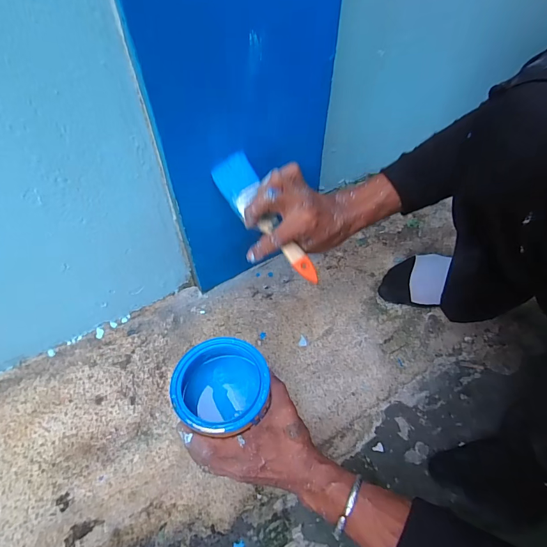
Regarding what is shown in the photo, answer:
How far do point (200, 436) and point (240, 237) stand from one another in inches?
13.28

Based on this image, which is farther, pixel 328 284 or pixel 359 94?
pixel 359 94

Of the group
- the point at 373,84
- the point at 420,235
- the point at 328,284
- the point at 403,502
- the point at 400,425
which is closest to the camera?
the point at 403,502

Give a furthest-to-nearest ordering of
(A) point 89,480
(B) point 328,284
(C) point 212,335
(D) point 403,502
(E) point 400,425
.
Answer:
(B) point 328,284
(C) point 212,335
(E) point 400,425
(A) point 89,480
(D) point 403,502

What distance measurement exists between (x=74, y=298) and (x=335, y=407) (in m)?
0.411

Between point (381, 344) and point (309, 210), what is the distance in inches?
10.79

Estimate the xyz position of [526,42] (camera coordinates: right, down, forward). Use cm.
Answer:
(58.2, -53.1, 82.4)

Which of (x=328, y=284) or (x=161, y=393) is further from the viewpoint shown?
(x=328, y=284)

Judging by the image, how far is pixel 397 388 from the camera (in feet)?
1.785

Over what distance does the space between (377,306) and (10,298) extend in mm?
538

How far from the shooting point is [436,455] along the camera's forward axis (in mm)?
485

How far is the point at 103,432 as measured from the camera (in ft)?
1.624

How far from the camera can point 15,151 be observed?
0.354 m

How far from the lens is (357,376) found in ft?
1.790

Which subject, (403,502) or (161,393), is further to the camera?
(161,393)

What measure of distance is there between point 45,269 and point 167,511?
345mm

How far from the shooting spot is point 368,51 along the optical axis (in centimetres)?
81.1

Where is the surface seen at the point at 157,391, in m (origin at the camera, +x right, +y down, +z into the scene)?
(-0.170, 0.174, 0.528)

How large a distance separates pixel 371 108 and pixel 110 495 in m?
0.939

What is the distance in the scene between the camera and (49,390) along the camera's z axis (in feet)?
1.758

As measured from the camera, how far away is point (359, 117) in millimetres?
897

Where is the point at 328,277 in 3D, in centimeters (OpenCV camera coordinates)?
(10.1, 0.7, 64.7)

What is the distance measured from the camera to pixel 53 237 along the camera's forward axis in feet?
1.435
